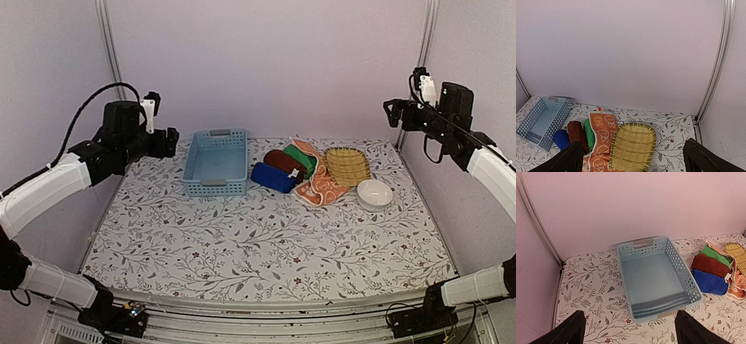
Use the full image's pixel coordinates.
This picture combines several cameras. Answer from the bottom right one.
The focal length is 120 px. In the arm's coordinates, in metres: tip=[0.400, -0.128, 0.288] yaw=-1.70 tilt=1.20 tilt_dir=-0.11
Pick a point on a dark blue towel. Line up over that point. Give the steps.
Dark blue towel: at (710, 281)
Where the gripper would land: (635, 340)
Offset right in the image ≈ 0.261 m
Offset up in the image ≈ 0.152 m
Image right, in the arm's axes = (cos(yaw), sin(yaw)) = (cos(-1.70), sin(-1.70)) = (-0.129, -0.992)
Image up, in the arm's axes = (-sin(yaw), cos(yaw)) = (0.992, -0.129)
Move = offset right × image right + offset up × image up = 0.261 × (-0.129, -0.992) + 0.152 × (0.992, -0.129) = (0.117, -0.279) m
New position = tip + move = (0.400, -0.128) + (0.117, -0.279) = (0.517, -0.407) m
Distance to move = √(0.117² + (-0.279)²) = 0.303 m
Lined up to begin with (within 0.02 m)? 0.303 ≥ 0.02, so no
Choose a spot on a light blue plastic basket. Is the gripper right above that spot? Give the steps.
Light blue plastic basket: at (623, 276)
Where the gripper would land: (635, 340)
Offset right in the image ≈ -0.031 m
Offset up in the image ≈ 0.191 m
Image right, in the arm's axes = (cos(yaw), sin(yaw)) = (cos(-1.70), sin(-1.70)) = (-0.129, -0.992)
Image up, in the arm's axes = (-sin(yaw), cos(yaw)) = (0.992, -0.129)
Move = offset right × image right + offset up × image up = -0.031 × (-0.129, -0.992) + 0.191 × (0.992, -0.129) = (0.193, 0.006) m
New position = tip + move = (0.400, -0.128) + (0.193, 0.006) = (0.593, -0.122) m
Distance to move = √(0.193² + 0.006²) = 0.193 m
Lined up (within 0.02 m)? 0.193 ≥ 0.02, so no
